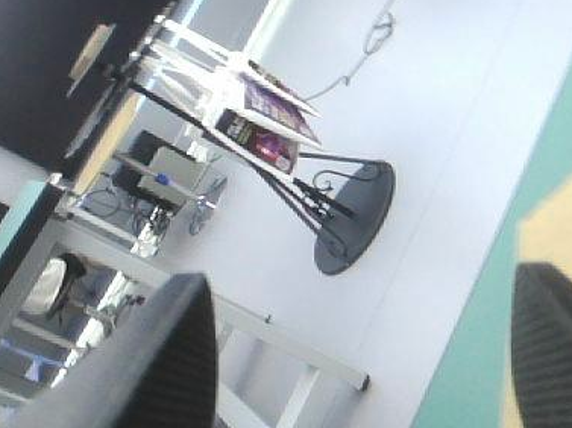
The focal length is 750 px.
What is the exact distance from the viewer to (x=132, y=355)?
0.10m

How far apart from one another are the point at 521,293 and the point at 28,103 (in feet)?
11.57

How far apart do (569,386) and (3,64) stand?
3560 millimetres

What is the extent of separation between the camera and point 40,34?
3.35m

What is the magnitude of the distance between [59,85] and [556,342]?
11.554ft

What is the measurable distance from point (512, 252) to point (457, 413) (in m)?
0.12

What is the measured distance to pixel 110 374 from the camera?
9.1 centimetres

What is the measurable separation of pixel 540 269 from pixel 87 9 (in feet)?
11.52

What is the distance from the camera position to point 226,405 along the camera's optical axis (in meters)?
2.32

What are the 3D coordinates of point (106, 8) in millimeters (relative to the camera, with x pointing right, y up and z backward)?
(-803, 926, -3384)

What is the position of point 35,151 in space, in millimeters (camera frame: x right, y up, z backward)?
(-1102, 287, -3446)

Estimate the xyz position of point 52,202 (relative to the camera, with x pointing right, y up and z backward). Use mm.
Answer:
(-443, 26, -1493)

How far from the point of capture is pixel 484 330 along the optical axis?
0.54m

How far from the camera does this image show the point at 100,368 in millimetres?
93

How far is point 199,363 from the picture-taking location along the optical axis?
11.4 cm

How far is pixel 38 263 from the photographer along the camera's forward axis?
150.3cm

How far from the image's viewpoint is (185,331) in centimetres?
10.6
